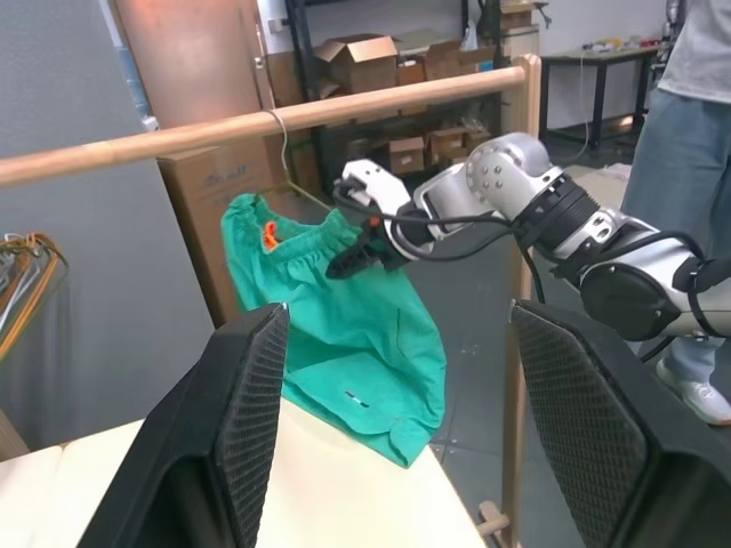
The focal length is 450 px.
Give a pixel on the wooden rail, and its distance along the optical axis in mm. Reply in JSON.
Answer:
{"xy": [262, 121], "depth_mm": 396}

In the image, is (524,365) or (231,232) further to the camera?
(231,232)

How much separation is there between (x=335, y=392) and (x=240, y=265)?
179 millimetres

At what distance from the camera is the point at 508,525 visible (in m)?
0.82

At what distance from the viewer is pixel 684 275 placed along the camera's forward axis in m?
0.32

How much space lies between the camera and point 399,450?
462mm

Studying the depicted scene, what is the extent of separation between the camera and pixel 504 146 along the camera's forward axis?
0.37m

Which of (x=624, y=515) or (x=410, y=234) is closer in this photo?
(x=624, y=515)

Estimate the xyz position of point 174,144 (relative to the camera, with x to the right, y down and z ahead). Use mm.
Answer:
(-162, -113, 378)

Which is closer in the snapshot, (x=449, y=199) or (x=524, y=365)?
(x=524, y=365)

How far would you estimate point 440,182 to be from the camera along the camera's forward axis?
40.3cm

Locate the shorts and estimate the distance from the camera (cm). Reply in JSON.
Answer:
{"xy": [343, 331], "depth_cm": 52.1}

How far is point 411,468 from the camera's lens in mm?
446

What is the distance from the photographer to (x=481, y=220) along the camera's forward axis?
386 millimetres

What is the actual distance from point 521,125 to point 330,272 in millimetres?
236

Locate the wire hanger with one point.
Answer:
[283,153]

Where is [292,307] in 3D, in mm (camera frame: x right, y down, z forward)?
(-81, 34, 501)

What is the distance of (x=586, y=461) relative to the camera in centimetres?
7.4

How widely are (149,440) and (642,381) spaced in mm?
73
